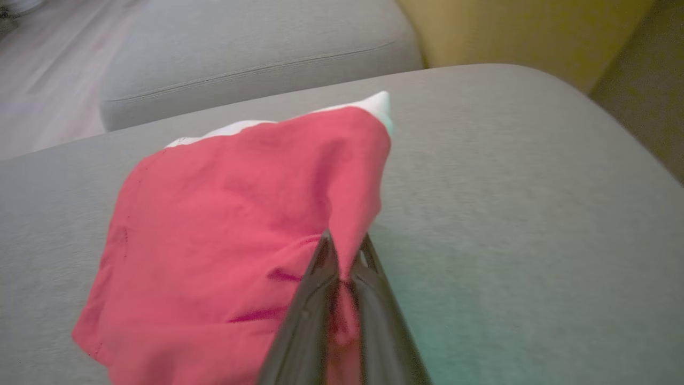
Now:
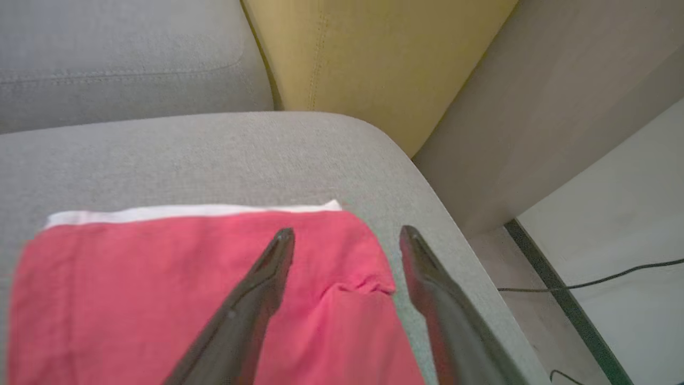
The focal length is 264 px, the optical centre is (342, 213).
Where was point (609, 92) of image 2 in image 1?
out of view
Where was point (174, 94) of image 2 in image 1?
[355, 68]
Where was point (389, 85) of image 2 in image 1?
[551, 34]
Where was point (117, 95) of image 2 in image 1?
[317, 73]
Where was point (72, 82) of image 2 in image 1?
[289, 65]
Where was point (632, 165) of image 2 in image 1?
out of view
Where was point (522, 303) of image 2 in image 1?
out of view
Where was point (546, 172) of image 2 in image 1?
out of view
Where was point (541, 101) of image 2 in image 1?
out of view
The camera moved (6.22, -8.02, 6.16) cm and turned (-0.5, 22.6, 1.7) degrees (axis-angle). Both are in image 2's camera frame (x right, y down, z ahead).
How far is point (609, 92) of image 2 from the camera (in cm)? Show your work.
Match in image 1: out of view, so can't triangulate
Estimated depth ≈ 30.9 cm
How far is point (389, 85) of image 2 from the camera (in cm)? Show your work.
Match in image 1: (551, 34)
Lens distortion: too large to triangulate
Estimated depth ≈ 38.3 cm
